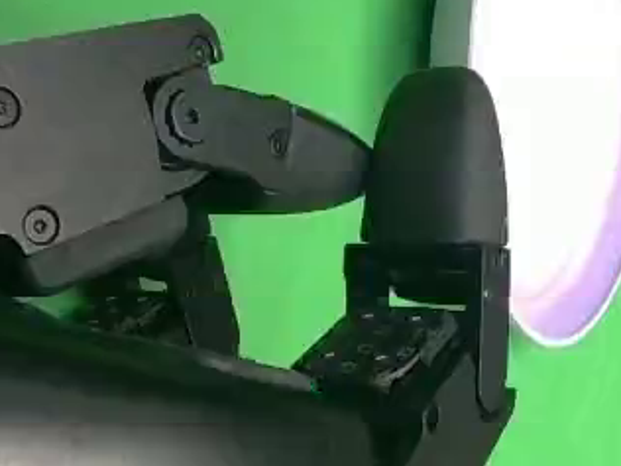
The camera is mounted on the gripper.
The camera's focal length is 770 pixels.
What's the range from the camera to the plate at (570,58), in cm?
34.1 centimetres

Depth reading at pixel (531,242), in cm?
33.5 centimetres

Does pixel (564,219) lie beyond 80 centimetres of the camera? Reply YES or NO.
NO

What's the z-distance of pixel (319,95) from the camera, in cm?
24.3 centimetres

How far is pixel (521,56) from where the picture was taken, in cm?
31.0 centimetres

